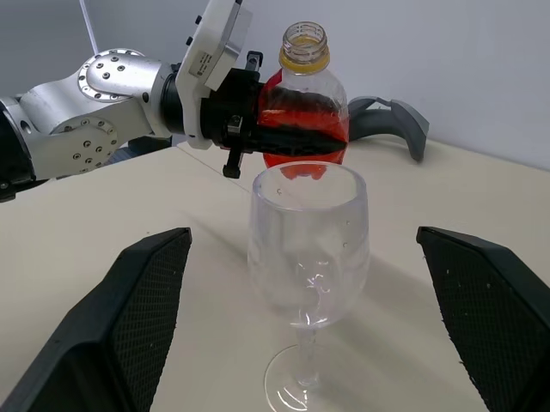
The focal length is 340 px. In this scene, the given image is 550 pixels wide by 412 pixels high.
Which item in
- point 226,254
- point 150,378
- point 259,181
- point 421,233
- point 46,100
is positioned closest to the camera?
point 150,378

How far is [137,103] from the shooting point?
0.819 ft

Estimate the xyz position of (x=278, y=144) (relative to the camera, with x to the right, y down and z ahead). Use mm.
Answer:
(6, -45, 245)

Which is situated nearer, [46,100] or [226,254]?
[46,100]

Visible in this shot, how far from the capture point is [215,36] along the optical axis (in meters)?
0.190

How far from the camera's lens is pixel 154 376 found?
0.237 feet

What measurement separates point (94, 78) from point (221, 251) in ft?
0.718

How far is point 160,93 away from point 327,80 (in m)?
0.123

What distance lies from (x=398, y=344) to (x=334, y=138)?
174 millimetres

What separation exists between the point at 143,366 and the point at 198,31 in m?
0.184

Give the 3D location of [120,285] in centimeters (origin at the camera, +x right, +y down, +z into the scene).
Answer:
(-2.9, 1.5, 6.5)

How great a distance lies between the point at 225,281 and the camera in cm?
34.8

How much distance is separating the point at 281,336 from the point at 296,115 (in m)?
0.183

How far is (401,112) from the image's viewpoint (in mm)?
543

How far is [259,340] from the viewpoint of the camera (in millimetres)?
285

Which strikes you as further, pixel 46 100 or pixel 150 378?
pixel 46 100

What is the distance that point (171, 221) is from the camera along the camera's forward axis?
1.467 ft

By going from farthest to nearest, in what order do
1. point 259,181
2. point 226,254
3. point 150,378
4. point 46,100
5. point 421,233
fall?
point 226,254 > point 46,100 > point 259,181 > point 421,233 > point 150,378

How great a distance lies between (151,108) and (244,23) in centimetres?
9.4

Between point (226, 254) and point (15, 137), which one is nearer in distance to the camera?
point (15, 137)

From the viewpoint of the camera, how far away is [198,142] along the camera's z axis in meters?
0.262

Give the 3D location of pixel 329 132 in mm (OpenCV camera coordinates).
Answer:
(42, -53, 240)

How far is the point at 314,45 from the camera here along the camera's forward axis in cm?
20.5
